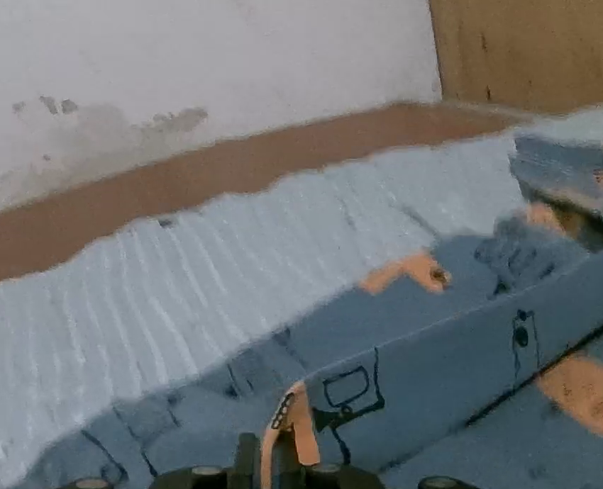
> Which is closest to the camera between point [569, 463] and the stained white wall near [48, 6]? Tell me briefly. (Use "not visible" if it's out of view.)
Point [569, 463] is closer to the camera.
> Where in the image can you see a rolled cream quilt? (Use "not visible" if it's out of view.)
not visible
> I'm wondering how far point [311, 127] is from point [113, 19]. No need to be exact. Tell me briefly.
59 centimetres
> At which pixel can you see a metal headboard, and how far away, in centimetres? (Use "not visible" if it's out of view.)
not visible
> Find a light blue bed cover. Give the pixel, then the depth in centimetres. (Use "not visible" if it's out of view.)
[91, 339], 36 centimetres
